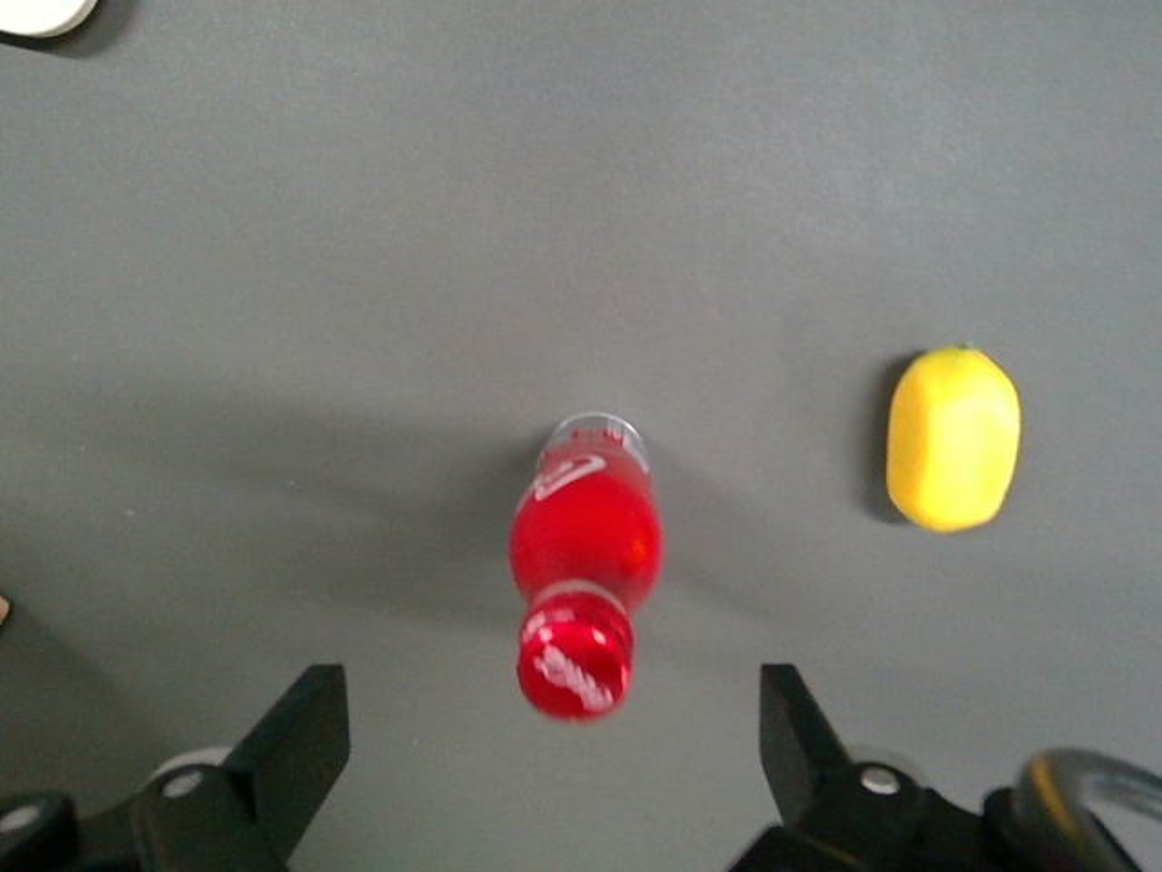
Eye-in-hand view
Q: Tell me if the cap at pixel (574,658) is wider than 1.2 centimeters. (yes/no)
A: Yes
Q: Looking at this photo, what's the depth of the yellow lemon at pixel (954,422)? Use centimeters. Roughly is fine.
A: 29 centimeters
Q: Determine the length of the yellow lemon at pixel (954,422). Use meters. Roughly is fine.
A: 0.08 meters
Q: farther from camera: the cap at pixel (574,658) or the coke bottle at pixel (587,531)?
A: The coke bottle
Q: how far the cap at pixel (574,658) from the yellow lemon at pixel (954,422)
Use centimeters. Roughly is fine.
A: 21 centimeters
